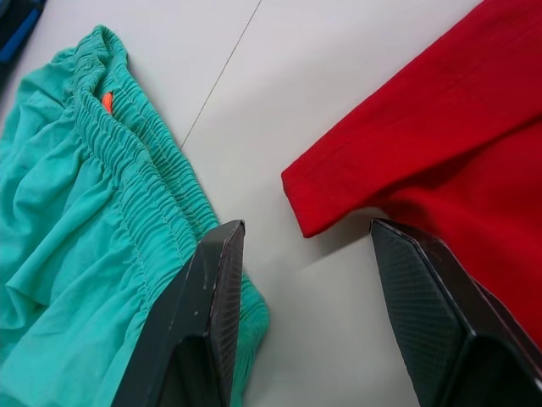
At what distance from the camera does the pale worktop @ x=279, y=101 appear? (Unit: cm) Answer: I'd say 13.6 centimeters.
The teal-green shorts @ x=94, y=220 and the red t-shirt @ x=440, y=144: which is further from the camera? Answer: The teal-green shorts is deeper.
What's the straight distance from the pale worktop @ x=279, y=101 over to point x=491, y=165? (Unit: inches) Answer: About 3.2 inches, straight-line.
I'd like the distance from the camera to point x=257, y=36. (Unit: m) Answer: Around 0.151 meters.
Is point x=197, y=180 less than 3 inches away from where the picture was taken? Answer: no
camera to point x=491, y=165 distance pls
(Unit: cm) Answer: Roughly 8.3 centimeters.
